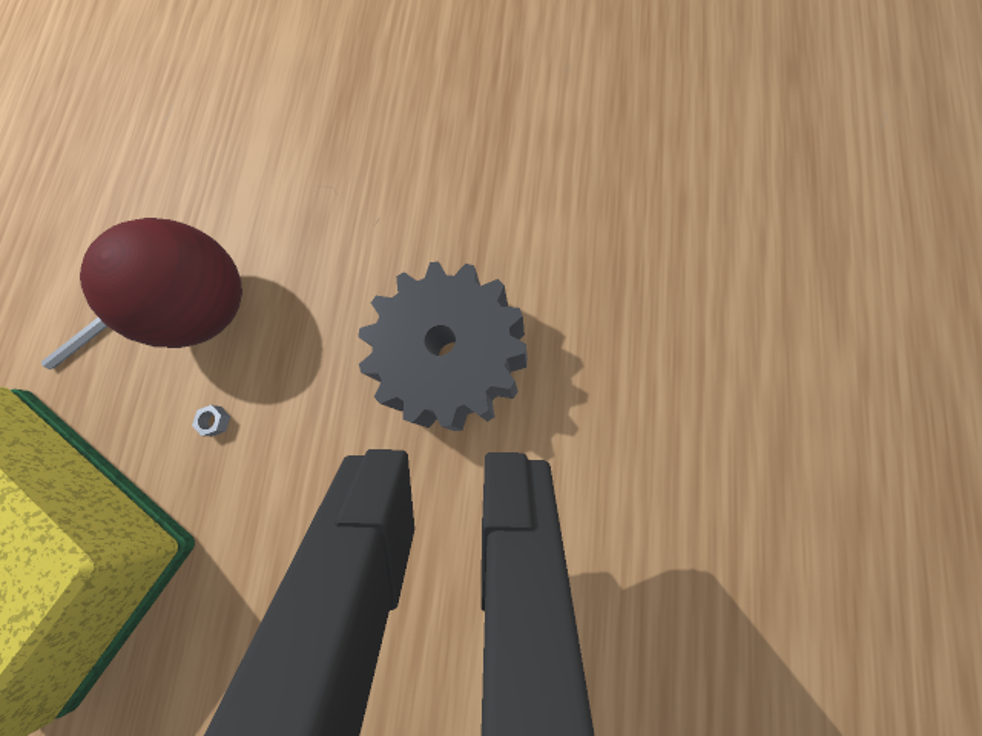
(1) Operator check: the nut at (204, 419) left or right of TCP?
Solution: Left
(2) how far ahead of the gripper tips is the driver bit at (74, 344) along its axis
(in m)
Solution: 0.072 metres
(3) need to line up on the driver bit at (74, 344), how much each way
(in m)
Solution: Left 0.153 metres, up 0.005 metres
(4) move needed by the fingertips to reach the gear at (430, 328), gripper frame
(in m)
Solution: Left 0.010 metres, up 0.022 metres, forward 0.047 metres
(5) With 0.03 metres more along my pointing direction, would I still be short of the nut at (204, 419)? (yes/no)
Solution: Yes
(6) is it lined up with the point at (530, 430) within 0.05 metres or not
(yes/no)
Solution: Yes
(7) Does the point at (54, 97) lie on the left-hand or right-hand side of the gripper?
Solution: Left
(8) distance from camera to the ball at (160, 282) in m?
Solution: 0.124 metres
